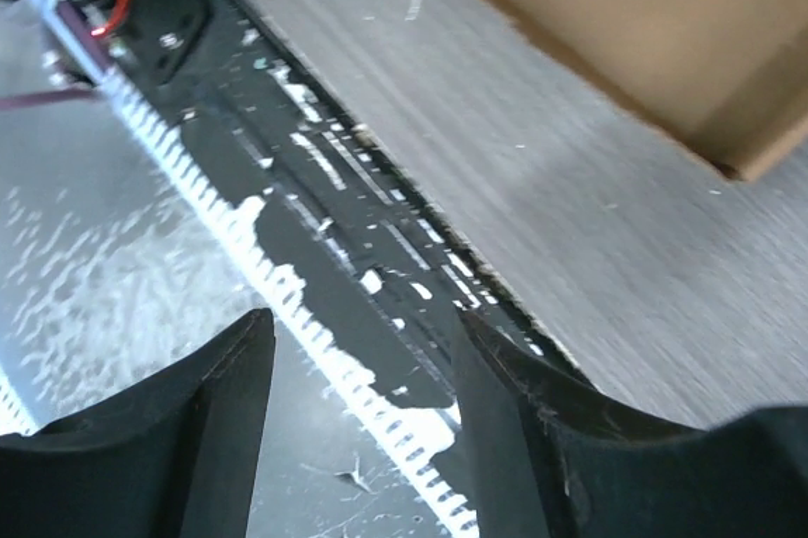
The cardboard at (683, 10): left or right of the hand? Right!
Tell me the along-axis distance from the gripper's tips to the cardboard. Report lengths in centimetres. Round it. 16 cm or so.
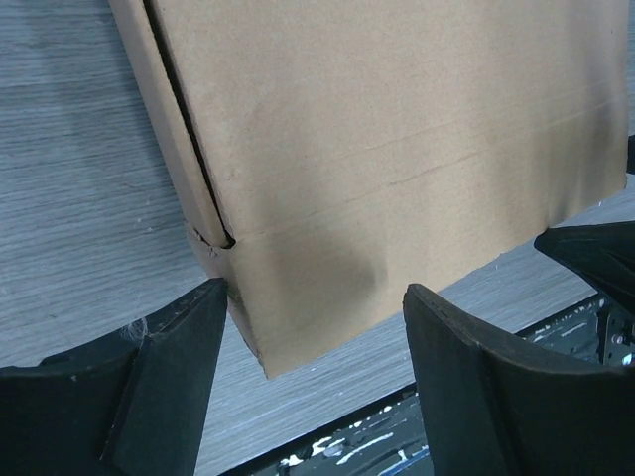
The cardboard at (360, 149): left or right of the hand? Right!
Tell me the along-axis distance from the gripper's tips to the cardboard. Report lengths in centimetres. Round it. 4 cm or so.
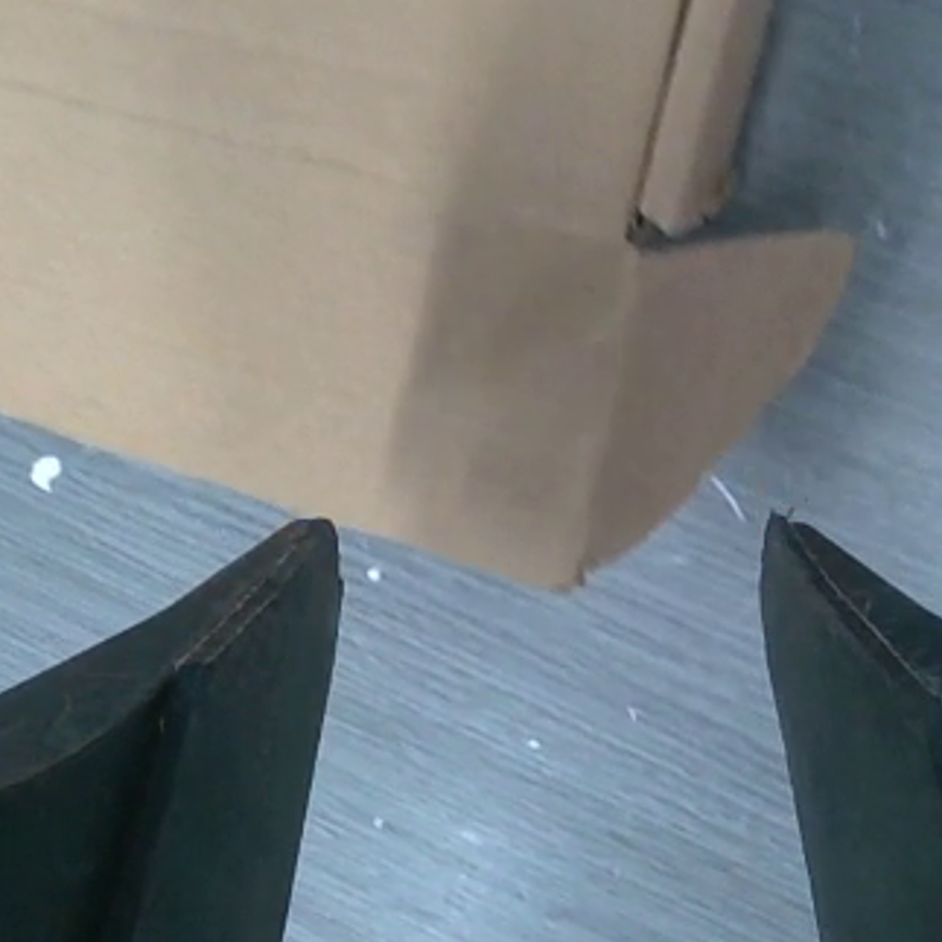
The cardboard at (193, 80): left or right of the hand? Left!
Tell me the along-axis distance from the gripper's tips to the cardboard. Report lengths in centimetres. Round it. 5 cm or so.
